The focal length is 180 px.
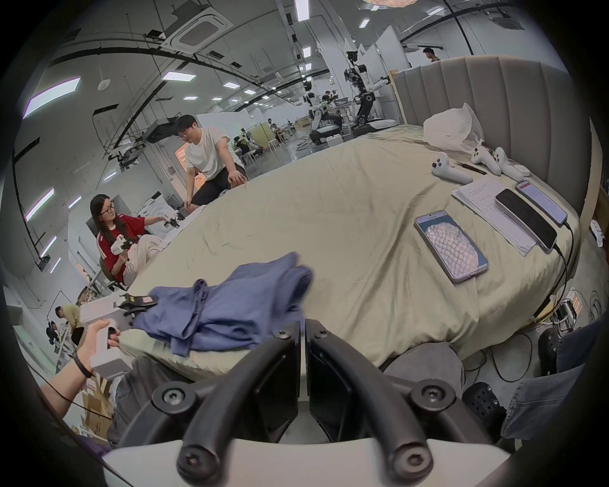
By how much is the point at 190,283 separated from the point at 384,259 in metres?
0.516

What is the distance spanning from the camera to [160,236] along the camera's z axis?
217.8cm

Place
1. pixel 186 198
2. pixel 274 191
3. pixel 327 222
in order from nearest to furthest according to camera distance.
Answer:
pixel 327 222 < pixel 274 191 < pixel 186 198

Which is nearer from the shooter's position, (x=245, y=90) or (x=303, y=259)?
(x=303, y=259)

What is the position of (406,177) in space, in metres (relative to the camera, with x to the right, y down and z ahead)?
(0.280, -0.184, 0.423)

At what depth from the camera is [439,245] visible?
23.6cm

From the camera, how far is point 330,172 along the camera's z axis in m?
0.645

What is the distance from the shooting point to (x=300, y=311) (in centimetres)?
25.0

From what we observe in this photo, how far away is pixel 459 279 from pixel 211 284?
50.3 centimetres

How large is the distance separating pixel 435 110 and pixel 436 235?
77.4 centimetres

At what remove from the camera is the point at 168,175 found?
5.611 m

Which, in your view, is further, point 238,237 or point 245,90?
point 245,90

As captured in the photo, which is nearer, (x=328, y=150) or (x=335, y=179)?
(x=335, y=179)

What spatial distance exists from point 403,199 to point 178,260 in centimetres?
82.7

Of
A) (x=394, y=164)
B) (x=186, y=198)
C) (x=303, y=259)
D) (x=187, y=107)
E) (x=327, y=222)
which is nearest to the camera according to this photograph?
(x=303, y=259)

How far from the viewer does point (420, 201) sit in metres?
0.333

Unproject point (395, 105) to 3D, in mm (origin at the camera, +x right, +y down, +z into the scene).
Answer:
(1699, -2595, 2447)

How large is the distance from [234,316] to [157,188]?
27.035ft

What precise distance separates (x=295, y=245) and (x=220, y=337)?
23.9 cm

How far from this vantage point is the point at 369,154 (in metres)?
0.653

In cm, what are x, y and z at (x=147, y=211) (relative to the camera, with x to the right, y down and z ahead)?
(-233.6, -48.2, 199.3)

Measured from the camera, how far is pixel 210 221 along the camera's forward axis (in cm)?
82.1

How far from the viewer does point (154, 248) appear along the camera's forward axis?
1081 mm
